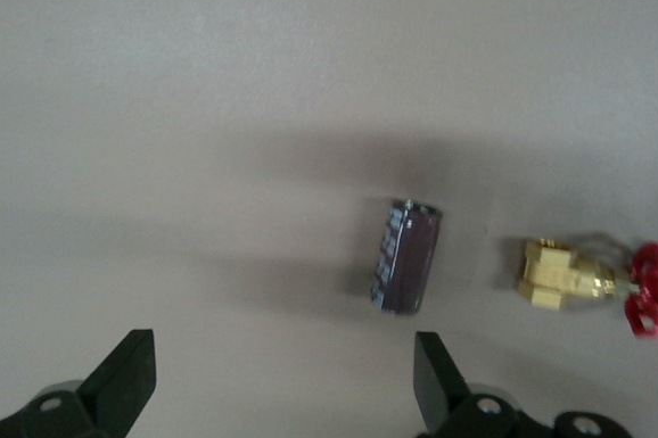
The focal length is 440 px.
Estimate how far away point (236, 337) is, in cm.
29.1
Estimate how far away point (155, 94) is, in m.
0.265
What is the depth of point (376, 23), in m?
0.250
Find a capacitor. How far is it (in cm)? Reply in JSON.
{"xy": [405, 256], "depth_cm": 24.7}
